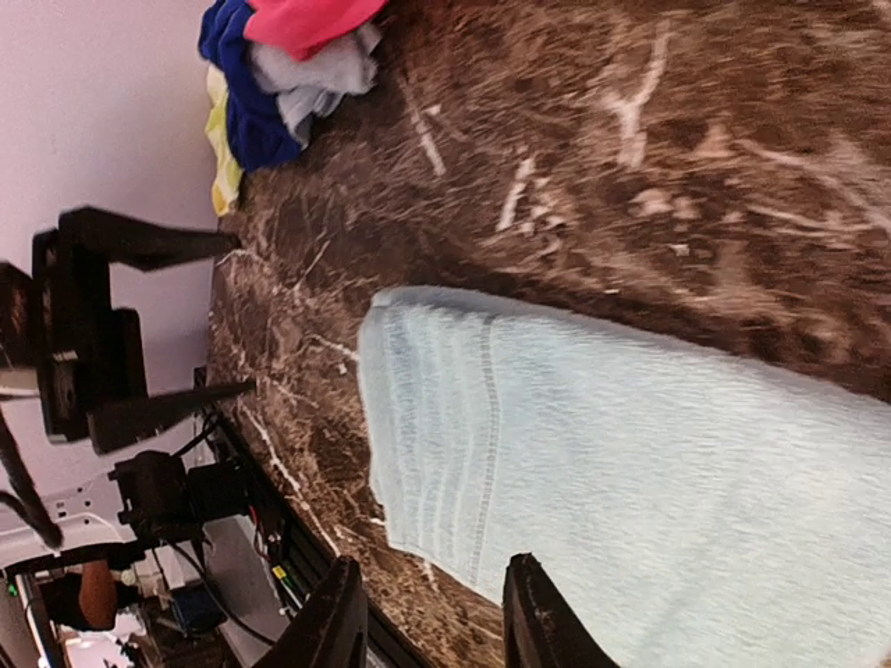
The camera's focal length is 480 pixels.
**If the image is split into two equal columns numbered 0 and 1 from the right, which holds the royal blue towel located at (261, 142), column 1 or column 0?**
column 1

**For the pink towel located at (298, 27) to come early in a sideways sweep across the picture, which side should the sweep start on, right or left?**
left

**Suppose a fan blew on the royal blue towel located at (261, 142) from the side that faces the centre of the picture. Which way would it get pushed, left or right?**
left

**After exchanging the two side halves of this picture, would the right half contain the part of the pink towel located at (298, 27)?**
yes

